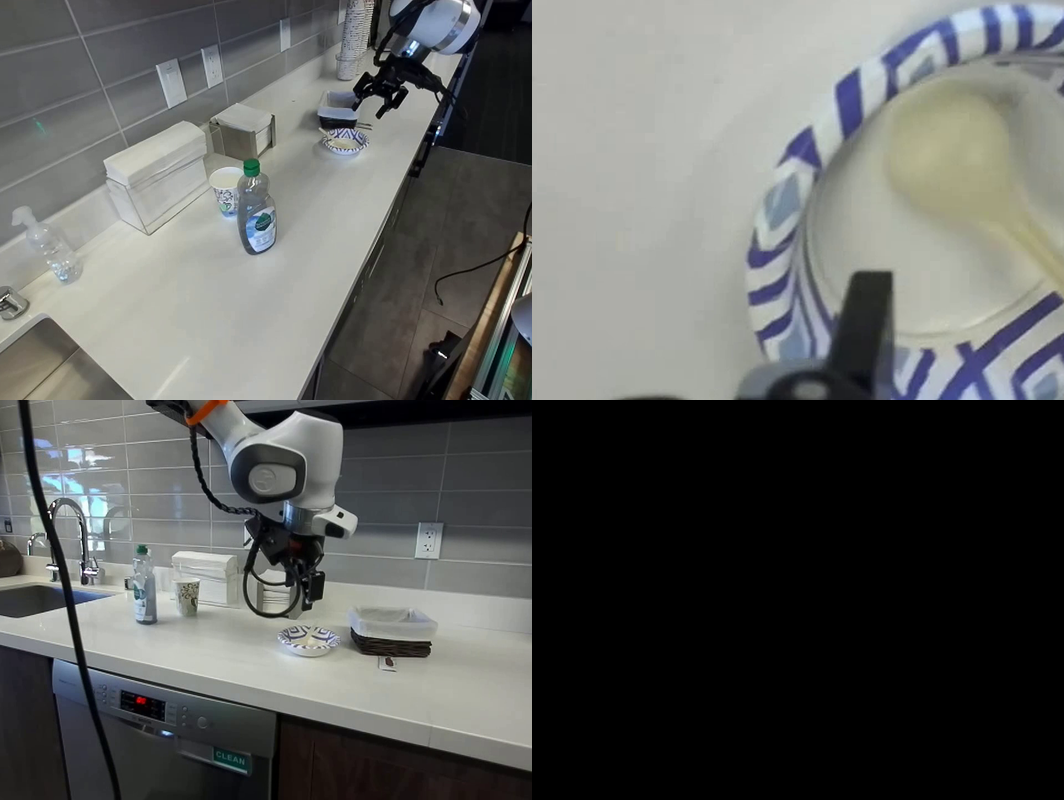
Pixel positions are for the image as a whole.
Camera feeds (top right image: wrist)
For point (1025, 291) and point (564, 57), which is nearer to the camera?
point (564, 57)

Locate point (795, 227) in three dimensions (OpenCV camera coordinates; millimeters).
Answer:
(0, 7, 245)

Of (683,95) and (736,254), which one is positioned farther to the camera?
(736,254)

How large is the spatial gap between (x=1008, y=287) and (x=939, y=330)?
0.030 m

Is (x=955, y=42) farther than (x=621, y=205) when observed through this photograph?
No

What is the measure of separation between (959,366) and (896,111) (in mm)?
97

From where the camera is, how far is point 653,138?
26.8 centimetres

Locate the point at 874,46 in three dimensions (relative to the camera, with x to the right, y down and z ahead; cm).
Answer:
(2.3, -4.6, 27.2)

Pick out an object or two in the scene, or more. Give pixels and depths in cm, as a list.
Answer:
- pale spoon (950, 153): 28.3 cm

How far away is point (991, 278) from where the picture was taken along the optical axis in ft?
1.050

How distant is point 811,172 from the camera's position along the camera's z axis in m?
0.236

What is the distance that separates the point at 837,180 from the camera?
289 mm

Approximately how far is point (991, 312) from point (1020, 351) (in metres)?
0.018

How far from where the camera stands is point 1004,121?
0.288 m

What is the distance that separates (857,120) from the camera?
23.0 centimetres

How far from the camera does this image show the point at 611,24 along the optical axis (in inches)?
9.88

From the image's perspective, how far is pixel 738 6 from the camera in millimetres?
257
